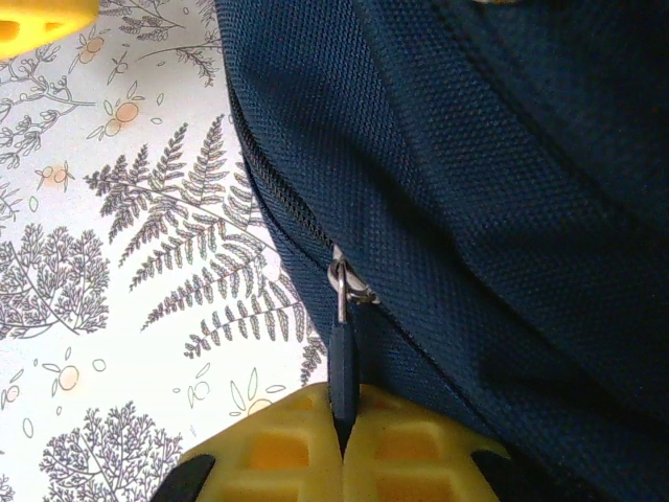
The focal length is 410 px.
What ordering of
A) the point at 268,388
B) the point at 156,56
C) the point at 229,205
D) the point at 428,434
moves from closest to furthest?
1. the point at 428,434
2. the point at 268,388
3. the point at 229,205
4. the point at 156,56

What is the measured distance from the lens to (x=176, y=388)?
0.469ft

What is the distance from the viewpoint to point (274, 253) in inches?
5.93

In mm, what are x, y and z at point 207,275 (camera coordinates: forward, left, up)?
(155, 49, -9)

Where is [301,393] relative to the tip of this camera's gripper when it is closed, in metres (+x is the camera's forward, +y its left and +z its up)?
(-0.008, 0.009, 0.006)

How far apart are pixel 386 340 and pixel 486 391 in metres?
0.027

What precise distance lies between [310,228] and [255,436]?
0.048 meters

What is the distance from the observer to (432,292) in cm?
7.7

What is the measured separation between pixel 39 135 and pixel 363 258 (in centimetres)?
20.6

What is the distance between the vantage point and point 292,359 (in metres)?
0.137

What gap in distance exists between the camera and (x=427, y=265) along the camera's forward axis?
0.078m

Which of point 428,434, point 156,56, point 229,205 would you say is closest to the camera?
point 428,434

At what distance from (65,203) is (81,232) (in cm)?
2.0

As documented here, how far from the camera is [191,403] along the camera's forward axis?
14.0 centimetres

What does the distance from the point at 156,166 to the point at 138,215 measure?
0.024 metres

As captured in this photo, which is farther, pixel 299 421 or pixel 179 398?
pixel 179 398

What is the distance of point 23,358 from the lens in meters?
0.163

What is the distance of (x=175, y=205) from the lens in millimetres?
169

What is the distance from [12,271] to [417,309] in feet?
0.620

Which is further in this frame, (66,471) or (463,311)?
(66,471)

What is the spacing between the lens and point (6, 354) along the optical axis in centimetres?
16.5

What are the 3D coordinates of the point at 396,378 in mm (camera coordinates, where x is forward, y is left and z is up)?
(93, -13, -29)

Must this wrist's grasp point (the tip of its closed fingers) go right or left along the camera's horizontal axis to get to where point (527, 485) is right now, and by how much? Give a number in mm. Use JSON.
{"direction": "right", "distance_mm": 24}

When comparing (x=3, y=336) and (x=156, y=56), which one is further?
(x=156, y=56)

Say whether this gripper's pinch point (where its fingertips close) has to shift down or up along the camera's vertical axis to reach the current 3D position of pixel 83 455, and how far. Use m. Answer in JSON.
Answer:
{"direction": "down", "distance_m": 0.037}

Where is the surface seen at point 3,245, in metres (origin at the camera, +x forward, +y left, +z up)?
(0.186, 0.154, 0.003)

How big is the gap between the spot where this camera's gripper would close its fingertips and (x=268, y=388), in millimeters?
50
